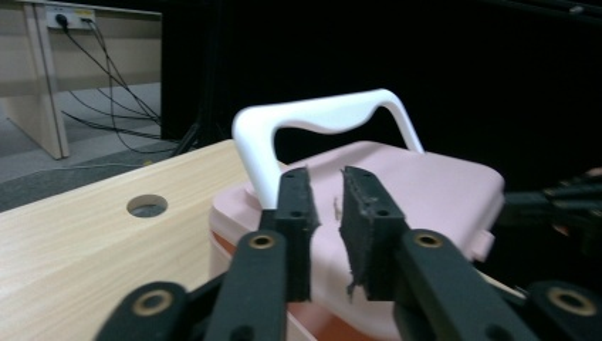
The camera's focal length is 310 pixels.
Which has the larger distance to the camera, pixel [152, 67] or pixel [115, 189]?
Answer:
pixel [152, 67]
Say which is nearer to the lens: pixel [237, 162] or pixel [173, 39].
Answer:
pixel [237, 162]
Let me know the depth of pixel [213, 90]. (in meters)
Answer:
1.33 m
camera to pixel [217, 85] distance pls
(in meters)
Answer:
1.34 m
